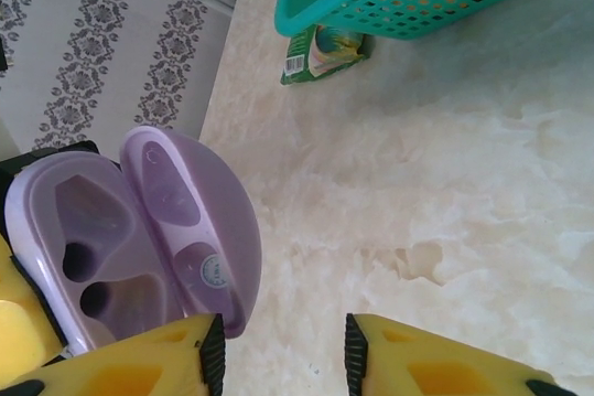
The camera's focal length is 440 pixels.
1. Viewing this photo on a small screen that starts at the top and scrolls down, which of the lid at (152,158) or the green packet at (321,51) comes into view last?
the lid
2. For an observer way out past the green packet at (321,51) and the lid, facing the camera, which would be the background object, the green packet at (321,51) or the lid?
the lid
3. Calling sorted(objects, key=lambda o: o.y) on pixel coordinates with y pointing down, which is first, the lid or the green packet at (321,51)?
the green packet
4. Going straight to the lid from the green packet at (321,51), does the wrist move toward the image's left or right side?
left
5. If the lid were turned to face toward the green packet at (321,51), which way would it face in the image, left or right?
right
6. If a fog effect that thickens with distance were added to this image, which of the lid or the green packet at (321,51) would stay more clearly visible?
the lid
